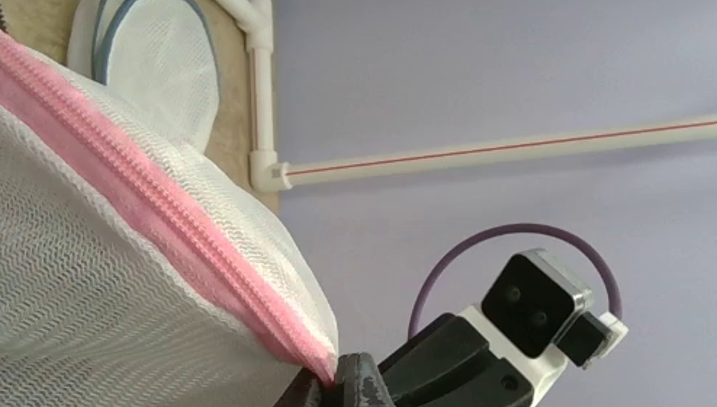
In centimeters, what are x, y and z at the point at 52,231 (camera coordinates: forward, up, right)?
(12.6, -0.6, -6.1)

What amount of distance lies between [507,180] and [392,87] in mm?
206

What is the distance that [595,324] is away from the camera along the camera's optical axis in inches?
11.43

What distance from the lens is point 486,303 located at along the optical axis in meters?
0.316

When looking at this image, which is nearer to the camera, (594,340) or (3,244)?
(3,244)

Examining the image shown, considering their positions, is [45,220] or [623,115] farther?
[623,115]

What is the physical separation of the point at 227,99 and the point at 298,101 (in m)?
0.191

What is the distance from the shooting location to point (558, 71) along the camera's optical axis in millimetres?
822

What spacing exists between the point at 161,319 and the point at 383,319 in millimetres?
709

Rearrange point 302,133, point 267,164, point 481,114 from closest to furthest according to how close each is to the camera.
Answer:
point 267,164
point 481,114
point 302,133

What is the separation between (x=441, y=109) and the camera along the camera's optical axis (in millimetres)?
854

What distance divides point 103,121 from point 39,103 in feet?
0.043

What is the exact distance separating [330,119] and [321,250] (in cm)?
18.5

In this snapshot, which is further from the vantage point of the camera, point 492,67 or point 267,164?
point 492,67

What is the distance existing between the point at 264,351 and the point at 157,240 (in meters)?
0.031

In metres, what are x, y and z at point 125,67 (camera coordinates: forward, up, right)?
(0.465, 0.097, -0.169)

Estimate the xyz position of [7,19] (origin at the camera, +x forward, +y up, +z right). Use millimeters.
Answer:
(429, 121, -233)

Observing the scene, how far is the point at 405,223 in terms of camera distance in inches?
33.03

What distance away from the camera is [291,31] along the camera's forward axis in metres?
0.939

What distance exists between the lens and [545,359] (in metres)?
0.301

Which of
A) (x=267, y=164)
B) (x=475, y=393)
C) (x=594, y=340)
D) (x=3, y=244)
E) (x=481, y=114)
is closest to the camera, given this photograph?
(x=3, y=244)

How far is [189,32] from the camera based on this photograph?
53.1 centimetres

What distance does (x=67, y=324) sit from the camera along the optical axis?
126 mm
